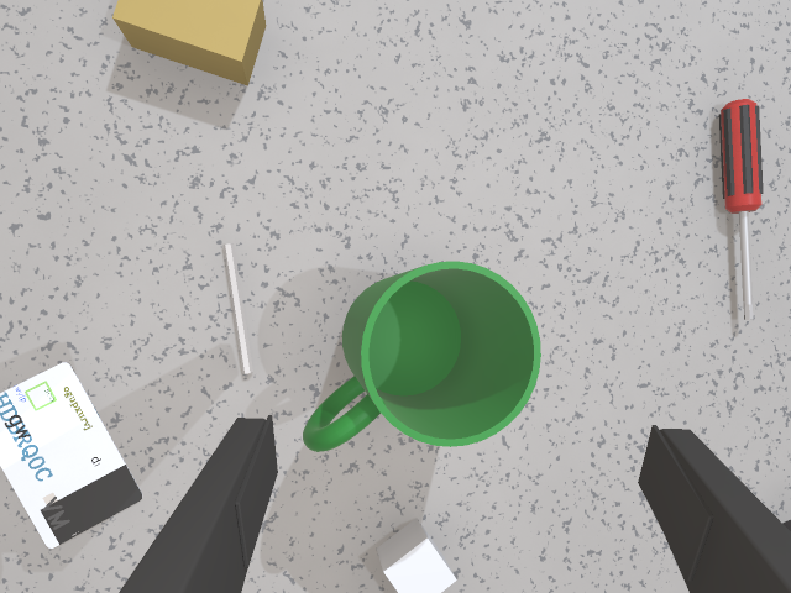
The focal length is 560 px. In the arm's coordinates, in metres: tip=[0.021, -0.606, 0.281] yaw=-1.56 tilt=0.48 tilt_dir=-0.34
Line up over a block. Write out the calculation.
Block: at (414, 561)
Where the gripper would land: (353, 350)
Offset right in the image ≈ 0.034 m
Offset up in the image ≈ -0.110 m
Image right, in the arm's axes = (cos(yaw), sin(yaw)) = (cos(-1.56), sin(-1.56)) = (0.011, -1.000)
Image up, in the arm's axes = (-sin(yaw), cos(yaw)) = (1.000, 0.011)
Move = offset right * image right + offset up * image up = 0.034 * (0.011, -1.000) + (-0.110) * (1.000, 0.011) = (-0.110, -0.035) m
New position = tip + move = (0.021, -0.606) + (-0.110, -0.035) = (-0.089, -0.641) m
Length of the move = sqrt((-0.110)^2 + (-0.035)^2) = 0.115 m
Lined up already (within 0.02 m)? 0.115 >= 0.02, so no
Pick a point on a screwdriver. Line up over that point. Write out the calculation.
Screwdriver: at (742, 177)
Where the gripper would land: (353, 350)
Offset right in the image ≈ 0.239 m
Offset up in the image ≈ 0.112 m
Image right, in the arm's axes = (cos(yaw), sin(yaw)) = (cos(-1.56), sin(-1.56)) = (0.011, -1.000)
Image up, in the arm's axes = (-sin(yaw), cos(yaw)) = (1.000, 0.011)
Move = offset right * image right + offset up * image up = 0.239 * (0.011, -1.000) + 0.112 * (1.000, 0.011) = (0.115, -0.238) m
New position = tip + move = (0.021, -0.606) + (0.115, -0.238) = (0.136, -0.844) m
Length of the move = sqrt(0.115^2 + (-0.238)^2) = 0.264 m
Lined up already (within 0.02 m)? 0.264 >= 0.02, so no
